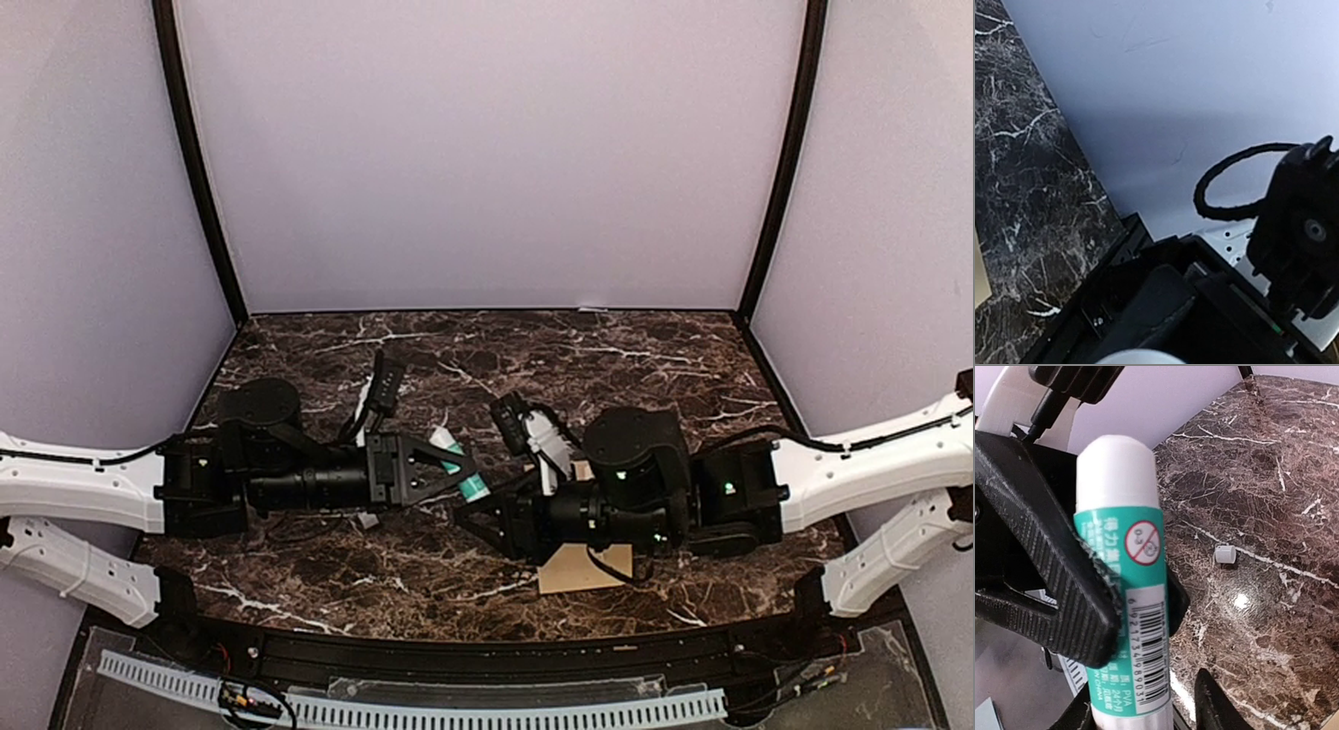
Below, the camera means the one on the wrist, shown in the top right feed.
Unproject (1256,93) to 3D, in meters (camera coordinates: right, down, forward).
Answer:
(0.168, -0.148, 0.674)

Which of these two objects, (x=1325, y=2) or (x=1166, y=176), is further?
(x=1166, y=176)

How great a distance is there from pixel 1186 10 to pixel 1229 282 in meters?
0.60

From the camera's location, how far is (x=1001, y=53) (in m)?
0.58

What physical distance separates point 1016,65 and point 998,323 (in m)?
0.41

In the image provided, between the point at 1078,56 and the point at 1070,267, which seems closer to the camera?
the point at 1070,267

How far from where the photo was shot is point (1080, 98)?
2.441 feet

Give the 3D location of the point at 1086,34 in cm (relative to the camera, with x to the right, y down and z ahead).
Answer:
(-12.5, -26.8, 70.9)

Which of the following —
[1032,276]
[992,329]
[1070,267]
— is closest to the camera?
[992,329]

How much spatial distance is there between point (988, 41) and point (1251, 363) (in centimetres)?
57.9

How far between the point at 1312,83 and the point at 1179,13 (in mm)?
254

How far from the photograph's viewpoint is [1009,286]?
1.324 feet

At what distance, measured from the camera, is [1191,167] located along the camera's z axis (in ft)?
2.41

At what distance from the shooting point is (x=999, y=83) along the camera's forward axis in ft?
1.78

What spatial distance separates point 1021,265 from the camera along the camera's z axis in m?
0.43

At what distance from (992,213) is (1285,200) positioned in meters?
0.38

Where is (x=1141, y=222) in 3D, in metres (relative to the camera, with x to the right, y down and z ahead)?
(-0.028, 0.076, 0.781)

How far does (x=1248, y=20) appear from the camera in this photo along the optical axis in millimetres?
644

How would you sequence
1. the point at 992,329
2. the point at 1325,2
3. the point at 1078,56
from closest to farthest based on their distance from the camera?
the point at 992,329 < the point at 1325,2 < the point at 1078,56

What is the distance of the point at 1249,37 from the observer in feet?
2.14

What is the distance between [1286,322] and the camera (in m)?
0.15

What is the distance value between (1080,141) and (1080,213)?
20.7 cm
